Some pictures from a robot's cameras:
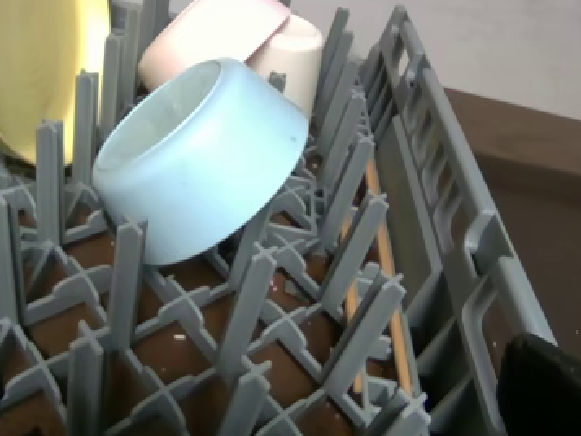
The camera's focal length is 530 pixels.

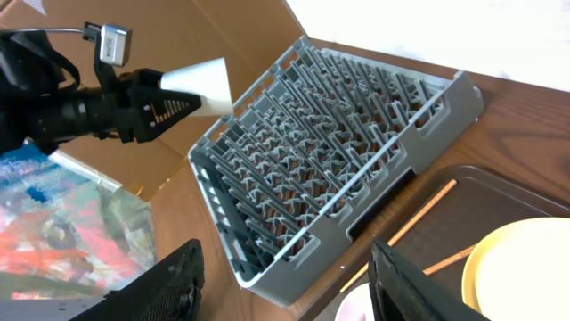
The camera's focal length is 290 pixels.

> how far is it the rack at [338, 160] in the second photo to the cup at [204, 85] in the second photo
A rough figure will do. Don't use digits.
Thirty-one centimetres
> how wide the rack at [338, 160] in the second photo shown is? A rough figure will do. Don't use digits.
Forty-nine centimetres
